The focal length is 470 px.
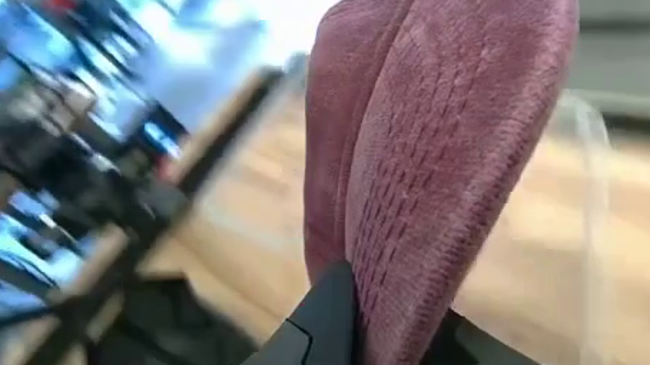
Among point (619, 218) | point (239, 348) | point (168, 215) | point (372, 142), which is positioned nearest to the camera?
point (372, 142)

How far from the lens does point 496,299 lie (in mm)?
428

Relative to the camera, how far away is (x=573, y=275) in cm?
40.6

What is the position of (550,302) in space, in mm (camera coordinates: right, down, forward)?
(199, 106, 402)

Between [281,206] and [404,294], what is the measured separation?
0.60m

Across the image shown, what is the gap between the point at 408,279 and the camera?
0.08 metres

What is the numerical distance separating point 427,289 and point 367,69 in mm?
70

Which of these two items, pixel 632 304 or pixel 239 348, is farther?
pixel 239 348

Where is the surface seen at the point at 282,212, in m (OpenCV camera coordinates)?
(-0.060, 0.044, 0.664)

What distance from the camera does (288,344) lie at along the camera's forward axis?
65mm

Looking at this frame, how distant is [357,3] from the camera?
0.438 ft

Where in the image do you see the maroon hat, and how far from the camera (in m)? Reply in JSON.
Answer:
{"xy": [393, 288], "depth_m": 0.079}

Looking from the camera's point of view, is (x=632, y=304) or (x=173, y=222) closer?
(x=632, y=304)

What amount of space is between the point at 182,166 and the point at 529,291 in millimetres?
644

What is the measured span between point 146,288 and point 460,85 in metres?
0.69

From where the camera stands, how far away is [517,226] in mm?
463

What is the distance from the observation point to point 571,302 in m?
0.39

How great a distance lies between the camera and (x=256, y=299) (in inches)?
23.12
